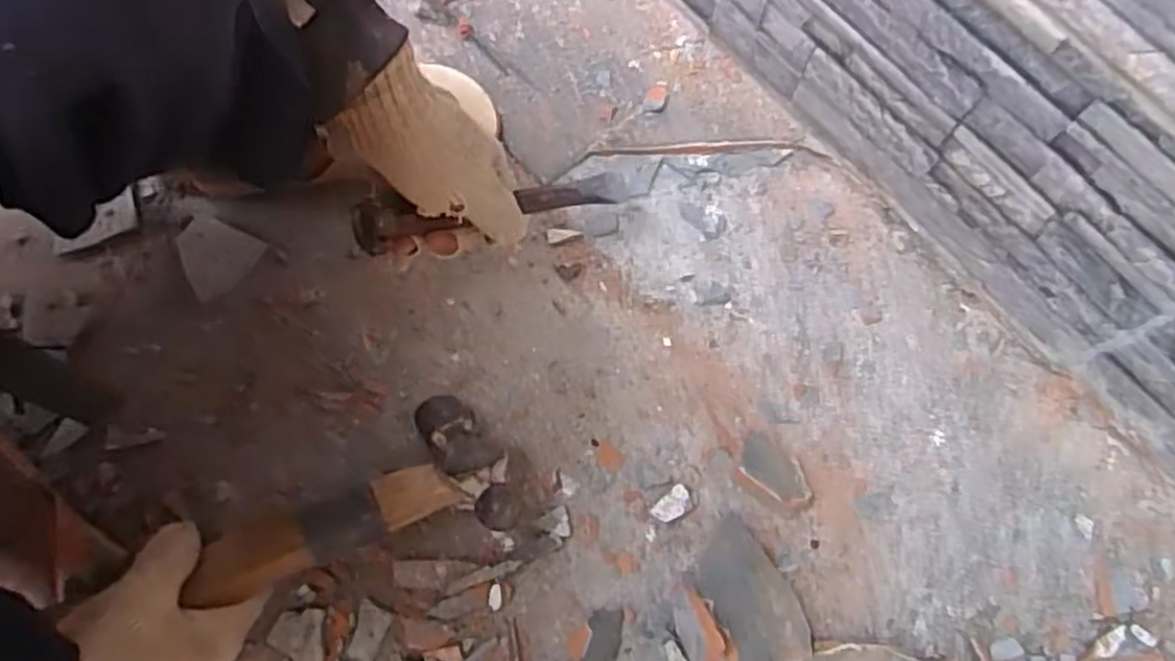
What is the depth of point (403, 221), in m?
0.451
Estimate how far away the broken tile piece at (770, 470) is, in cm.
52.8
